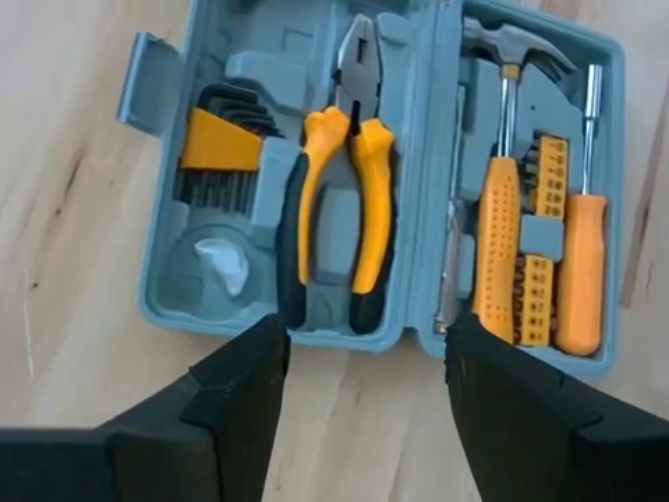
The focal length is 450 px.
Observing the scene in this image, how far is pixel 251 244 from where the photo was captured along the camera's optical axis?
21.5cm

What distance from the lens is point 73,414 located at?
0.199 m

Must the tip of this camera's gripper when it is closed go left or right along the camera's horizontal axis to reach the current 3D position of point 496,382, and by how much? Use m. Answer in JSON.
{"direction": "right", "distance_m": 0.021}

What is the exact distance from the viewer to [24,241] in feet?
0.659

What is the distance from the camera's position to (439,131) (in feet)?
0.790

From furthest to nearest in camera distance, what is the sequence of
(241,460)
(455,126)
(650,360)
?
(650,360), (455,126), (241,460)

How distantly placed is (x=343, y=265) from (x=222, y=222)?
0.203 feet

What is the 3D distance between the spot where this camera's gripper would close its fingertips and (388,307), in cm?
11.5

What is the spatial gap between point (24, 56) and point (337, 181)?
0.161m

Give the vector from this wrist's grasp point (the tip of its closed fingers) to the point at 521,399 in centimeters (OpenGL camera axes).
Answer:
(2.2, -0.3, 3.8)

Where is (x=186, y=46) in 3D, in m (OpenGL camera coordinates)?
(-0.069, 0.095, -0.207)

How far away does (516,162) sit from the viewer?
25.9 cm

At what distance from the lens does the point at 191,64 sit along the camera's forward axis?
209mm

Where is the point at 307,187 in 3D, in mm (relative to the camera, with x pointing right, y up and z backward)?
(-13, 30, -216)

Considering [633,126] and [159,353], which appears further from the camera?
[633,126]

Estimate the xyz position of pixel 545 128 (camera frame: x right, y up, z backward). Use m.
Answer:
(0.123, 0.071, -0.265)

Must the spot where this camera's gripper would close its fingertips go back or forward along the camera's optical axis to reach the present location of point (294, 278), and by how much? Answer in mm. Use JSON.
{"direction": "forward", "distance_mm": 102}

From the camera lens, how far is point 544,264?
251mm

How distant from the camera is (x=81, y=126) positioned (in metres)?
0.213

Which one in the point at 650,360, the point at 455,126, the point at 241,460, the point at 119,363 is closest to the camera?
the point at 241,460

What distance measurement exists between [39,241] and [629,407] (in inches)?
8.91

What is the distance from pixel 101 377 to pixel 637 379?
1.022 feet

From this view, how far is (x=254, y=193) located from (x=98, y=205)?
0.243 ft

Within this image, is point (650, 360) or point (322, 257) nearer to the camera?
point (322, 257)

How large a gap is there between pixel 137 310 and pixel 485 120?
21.0 cm

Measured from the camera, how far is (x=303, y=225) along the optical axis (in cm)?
21.4

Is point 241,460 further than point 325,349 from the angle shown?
No
